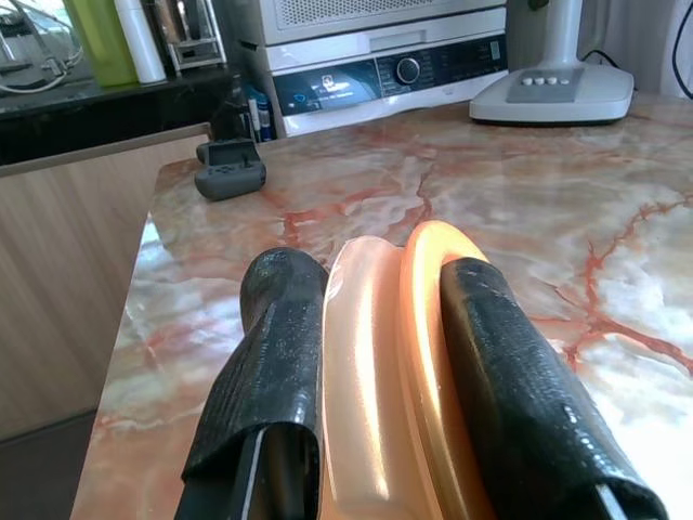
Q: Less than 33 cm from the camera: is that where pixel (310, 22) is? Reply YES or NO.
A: NO
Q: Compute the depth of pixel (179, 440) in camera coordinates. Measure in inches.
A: Close to 9.5 in.
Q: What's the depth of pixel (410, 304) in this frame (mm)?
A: Roughly 78 mm from the viewpoint.
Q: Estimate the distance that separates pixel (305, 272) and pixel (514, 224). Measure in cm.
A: ~35.3 cm
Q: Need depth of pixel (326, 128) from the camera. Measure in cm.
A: Pixel (326, 128) sits about 82.3 cm away.
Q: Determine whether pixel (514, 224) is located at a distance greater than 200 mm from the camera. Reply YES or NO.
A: YES
